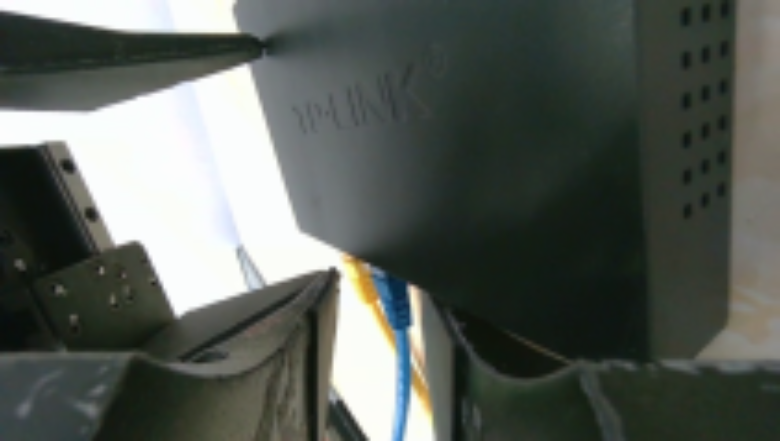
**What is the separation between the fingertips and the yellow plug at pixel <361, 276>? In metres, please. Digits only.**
0.023

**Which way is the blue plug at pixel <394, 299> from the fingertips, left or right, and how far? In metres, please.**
right: 0.006

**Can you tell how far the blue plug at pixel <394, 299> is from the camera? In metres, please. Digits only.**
0.147

